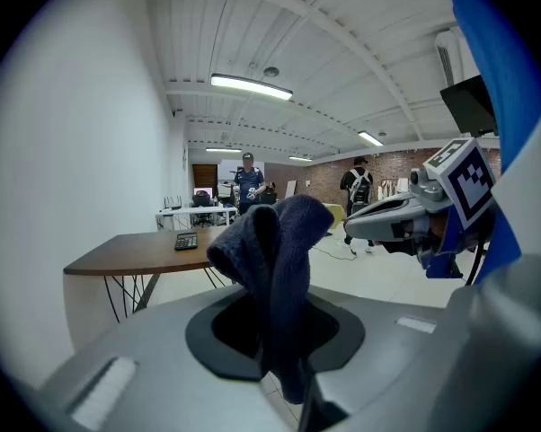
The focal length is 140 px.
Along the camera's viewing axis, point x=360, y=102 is 209 centimeters out.
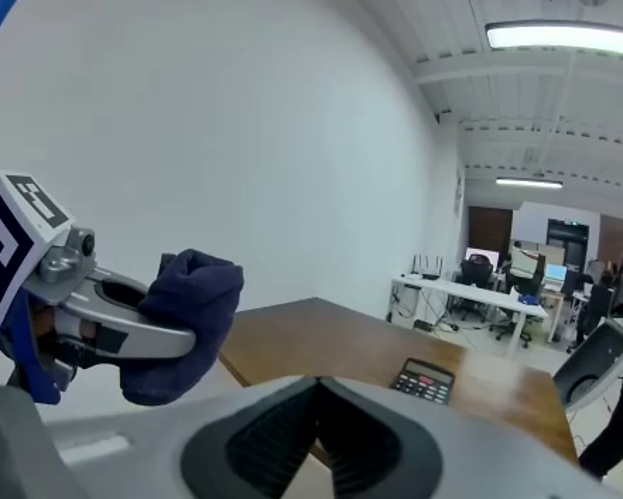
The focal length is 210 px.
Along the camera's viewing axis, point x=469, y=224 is 462 centimeters out.
